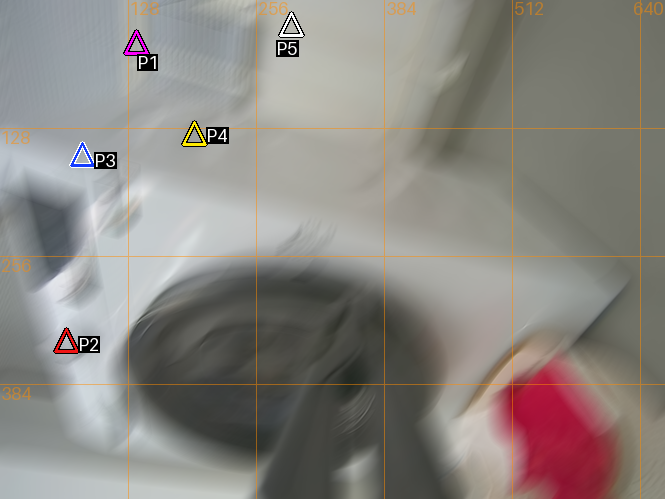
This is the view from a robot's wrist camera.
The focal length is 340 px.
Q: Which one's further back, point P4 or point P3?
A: Point P4.
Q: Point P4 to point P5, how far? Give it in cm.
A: 81.3 centimeters.
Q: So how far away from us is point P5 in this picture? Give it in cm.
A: 114.4 centimeters.
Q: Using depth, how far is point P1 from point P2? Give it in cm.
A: 102.8 centimeters.
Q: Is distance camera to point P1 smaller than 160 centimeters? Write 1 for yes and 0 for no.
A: 1
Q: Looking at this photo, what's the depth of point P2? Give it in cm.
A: 50.9 centimeters.
